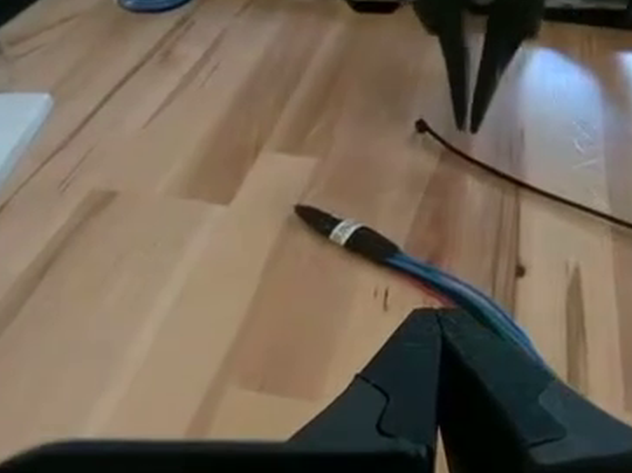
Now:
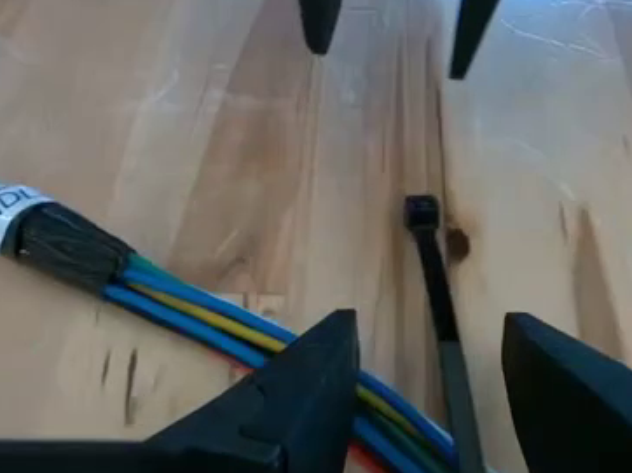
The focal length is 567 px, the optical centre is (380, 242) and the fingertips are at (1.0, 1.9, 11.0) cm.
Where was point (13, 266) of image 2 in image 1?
[340, 251]
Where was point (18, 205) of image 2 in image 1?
[352, 227]
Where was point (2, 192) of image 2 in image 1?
[345, 222]
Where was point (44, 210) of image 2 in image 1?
[363, 230]
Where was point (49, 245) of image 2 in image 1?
[363, 243]
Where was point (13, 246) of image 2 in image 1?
[348, 242]
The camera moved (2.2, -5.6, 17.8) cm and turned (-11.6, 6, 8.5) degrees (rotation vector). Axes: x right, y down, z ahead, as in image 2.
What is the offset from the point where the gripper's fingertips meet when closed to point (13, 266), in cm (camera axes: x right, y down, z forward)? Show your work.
Same point in image 1: (340, 251)
Lens distortion: small
Without the rotation = (340, 251) rotated by (11.6, -6, -8.5) degrees = (272, 145)
Shift in x = 272 - 13 = 259 px
Pixels from centre = 272 - 380 = -108 px
Depth = (focal length * move right - pixels from centre * move ahead) / shift = (567 * 2.2 - (-108) * 17.8) / 259 = (1247.4 - (-1922.4)) / 259 = 3169.8 / 259 = 12.2 cm
Right of the camera = (x - centre x) * depth / focal length = (13 - 380) * 12.2 / 567 = -7.9 cm
Down from the camera = (y - centre y) * depth / focal length = (266 - 242) * 12.2 / 567 = 0.5 cm
From the fingertips = (right, down, depth) - fingertips = (-7.9, 0.5, 12.2) - (1.0, 1.9, 11.0) = (-8.9, -1.4, 1.2) cm
Would closing now pinch that exact spot? no
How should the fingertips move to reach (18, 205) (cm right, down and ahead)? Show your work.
Same point in image 1: (352, 227)
Lens distortion: small
Without the rotation = (352, 227) rotated by (11.6, -6, -8.5) degrees = (280, 118)
Shift in x = 280 - 18 = 262 px
Pixels from centre = 280 - 380 = -100 px
Depth = (focal length * move right - pixels from centre * move ahead) / shift = (567 * 2.2 - (-100) * 17.8) / 262 = (1247.4 - (-1780)) / 262 = 3027.4 / 262 = 11.6 cm
Right of the camera = (x - centre x) * depth / focal length = (18 - 380) * 11.6 / 567 = -7.4 cm
Down from the camera = (y - centre y) * depth / focal length = (205 - 242) * 11.6 / 567 = -0.8 cm
From the fingertips = (right, down, depth) - fingertips = (-7.4, -0.8, 11.6) - (1.0, 1.9, 11.0) = (-8.4, -2.7, 0.6) cm
Would closing now pinch that exact spot? no
